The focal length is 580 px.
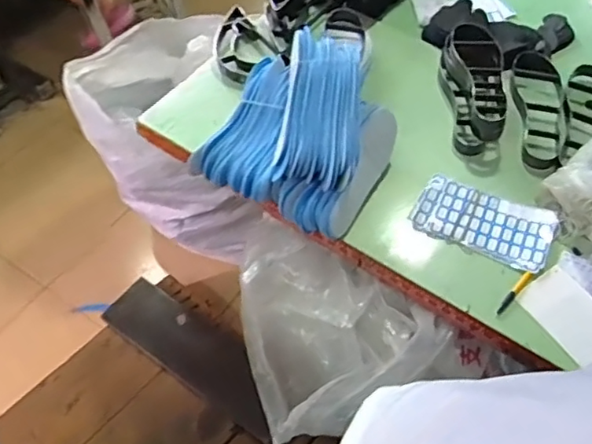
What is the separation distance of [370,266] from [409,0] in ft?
2.18

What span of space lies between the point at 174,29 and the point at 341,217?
84.0cm

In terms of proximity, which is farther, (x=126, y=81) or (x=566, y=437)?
(x=126, y=81)

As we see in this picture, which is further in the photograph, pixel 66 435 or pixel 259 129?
pixel 66 435

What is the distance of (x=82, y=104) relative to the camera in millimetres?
1345

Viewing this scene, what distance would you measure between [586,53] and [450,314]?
896mm

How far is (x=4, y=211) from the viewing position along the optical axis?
2.08m

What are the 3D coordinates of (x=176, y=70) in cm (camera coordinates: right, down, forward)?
(-29.8, -38.4, 151.5)

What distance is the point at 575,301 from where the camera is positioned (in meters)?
0.87

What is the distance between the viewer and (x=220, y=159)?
99.6 centimetres

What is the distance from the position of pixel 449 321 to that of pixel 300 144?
1.225ft

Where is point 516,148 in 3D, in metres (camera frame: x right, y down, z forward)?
(0.407, -0.136, 1.031)

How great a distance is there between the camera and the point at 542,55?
1.17 m

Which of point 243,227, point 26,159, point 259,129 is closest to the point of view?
point 259,129

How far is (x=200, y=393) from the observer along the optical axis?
1.45 metres

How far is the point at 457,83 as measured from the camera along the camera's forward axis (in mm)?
1089

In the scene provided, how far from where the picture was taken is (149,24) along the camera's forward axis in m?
1.50

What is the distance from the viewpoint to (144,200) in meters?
1.60

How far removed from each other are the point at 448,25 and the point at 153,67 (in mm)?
743

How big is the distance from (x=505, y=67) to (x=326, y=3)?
411 mm

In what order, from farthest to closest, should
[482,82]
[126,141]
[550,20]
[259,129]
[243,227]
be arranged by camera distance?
[243,227], [126,141], [550,20], [482,82], [259,129]

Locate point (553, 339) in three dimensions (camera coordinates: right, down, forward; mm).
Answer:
(392, 179, 841)

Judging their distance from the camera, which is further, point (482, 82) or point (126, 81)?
point (126, 81)
